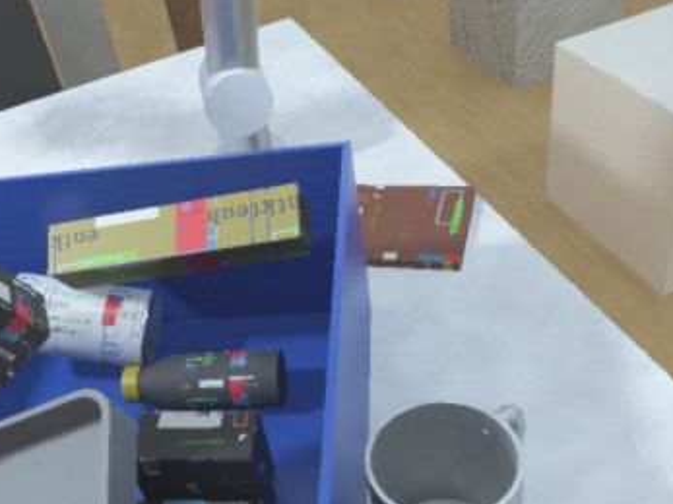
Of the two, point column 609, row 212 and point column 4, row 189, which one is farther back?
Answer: Point column 609, row 212.
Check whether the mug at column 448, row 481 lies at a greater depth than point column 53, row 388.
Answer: Nope.
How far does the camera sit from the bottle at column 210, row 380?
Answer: 61.0 cm.
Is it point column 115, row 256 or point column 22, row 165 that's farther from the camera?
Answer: Point column 22, row 165.
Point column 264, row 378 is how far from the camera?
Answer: 60.5 cm.
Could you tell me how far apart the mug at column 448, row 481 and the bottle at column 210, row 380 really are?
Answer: 19.5 cm.
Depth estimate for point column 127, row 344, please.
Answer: 62.8 cm.
